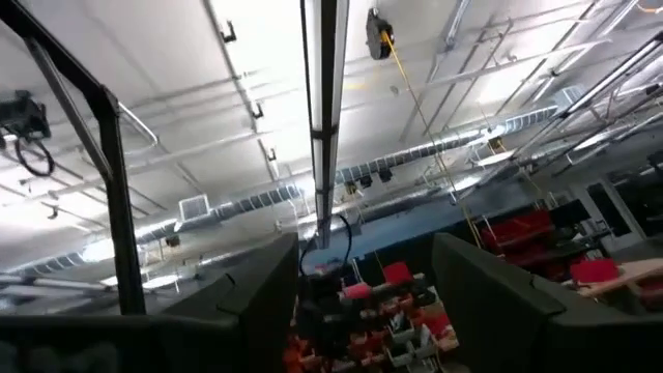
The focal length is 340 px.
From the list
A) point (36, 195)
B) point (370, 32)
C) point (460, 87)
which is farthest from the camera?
point (460, 87)

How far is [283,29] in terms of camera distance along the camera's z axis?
7.711 feet

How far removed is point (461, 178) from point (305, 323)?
5012 mm

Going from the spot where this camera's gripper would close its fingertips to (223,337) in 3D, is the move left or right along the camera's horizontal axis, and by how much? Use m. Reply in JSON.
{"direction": "left", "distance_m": 0.027}

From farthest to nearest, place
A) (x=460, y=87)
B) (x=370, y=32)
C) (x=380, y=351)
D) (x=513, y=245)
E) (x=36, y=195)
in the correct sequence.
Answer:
(x=513, y=245) → (x=460, y=87) → (x=36, y=195) → (x=370, y=32) → (x=380, y=351)

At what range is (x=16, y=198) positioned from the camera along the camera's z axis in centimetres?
295.3

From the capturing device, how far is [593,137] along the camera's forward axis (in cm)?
495.4

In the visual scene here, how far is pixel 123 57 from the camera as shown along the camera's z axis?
86.12 inches

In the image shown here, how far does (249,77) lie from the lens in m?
2.652

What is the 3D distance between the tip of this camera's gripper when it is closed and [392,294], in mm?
2227

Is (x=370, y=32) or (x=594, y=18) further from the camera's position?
(x=594, y=18)

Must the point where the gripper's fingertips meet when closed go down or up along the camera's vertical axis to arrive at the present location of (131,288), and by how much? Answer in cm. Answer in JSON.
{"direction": "down", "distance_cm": 18.1}

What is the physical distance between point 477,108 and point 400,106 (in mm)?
1260

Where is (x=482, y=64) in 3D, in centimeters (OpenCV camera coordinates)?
(155.1, -128.1, 345.0)

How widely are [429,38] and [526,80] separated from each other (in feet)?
6.034

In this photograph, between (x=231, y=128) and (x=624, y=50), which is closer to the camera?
(x=231, y=128)

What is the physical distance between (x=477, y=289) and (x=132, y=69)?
2.751m

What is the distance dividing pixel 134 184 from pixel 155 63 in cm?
174.1

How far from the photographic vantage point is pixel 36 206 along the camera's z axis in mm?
3175

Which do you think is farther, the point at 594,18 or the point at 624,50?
the point at 624,50

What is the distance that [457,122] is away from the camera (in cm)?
440.5

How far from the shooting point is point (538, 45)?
3.447m

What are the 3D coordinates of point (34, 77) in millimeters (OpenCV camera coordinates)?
(-1864, -696, 2076)

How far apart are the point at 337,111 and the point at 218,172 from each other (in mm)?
2133

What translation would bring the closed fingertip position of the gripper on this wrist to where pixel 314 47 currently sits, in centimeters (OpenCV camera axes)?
(-9.7, -68.9, 147.6)

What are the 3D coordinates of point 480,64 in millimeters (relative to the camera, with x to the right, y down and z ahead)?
(1523, -1276, 3437)

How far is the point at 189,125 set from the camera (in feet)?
9.794
